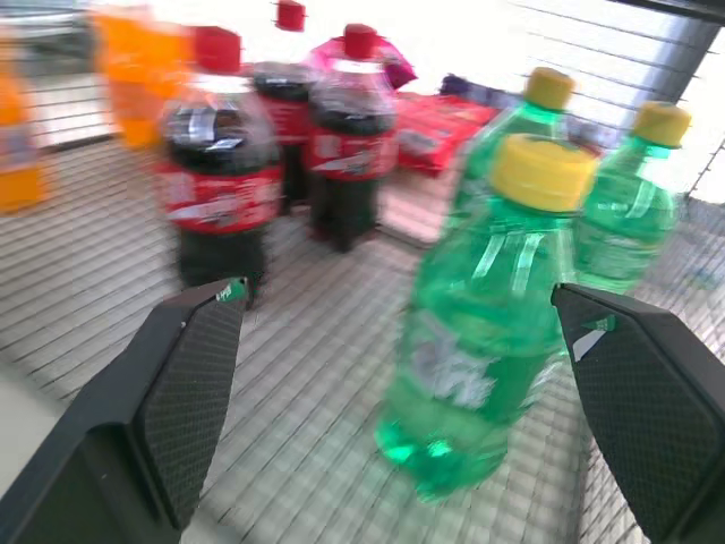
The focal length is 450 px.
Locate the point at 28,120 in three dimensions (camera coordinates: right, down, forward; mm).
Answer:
(-235, -107, 316)

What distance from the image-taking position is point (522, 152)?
0.139 m

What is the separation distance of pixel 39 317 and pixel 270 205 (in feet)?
0.513

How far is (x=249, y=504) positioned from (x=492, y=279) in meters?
0.146

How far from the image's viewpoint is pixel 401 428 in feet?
0.687

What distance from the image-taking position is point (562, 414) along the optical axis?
0.270 m

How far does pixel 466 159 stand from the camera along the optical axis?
28.1cm

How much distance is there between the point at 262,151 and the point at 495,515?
21.7 cm

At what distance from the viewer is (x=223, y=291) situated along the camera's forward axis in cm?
8.7

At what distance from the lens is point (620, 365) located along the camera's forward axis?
7.6cm

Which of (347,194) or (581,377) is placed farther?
(347,194)

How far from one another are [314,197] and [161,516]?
279 millimetres

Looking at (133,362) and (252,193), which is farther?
(252,193)

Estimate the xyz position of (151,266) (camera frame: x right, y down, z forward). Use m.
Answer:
(-0.148, -0.003, 0.321)

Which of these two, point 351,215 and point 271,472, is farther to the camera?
point 351,215

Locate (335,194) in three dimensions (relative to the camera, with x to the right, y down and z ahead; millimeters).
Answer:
(-15, -55, 321)

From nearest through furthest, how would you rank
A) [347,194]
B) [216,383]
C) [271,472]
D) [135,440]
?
[135,440] < [216,383] < [271,472] < [347,194]

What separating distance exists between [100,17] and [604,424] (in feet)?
1.539

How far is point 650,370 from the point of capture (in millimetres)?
68

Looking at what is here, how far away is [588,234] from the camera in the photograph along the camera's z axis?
0.254 meters

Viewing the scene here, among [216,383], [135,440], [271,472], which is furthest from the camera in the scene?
[271,472]

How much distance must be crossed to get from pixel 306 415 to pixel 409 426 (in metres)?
0.064

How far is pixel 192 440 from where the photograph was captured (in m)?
0.072
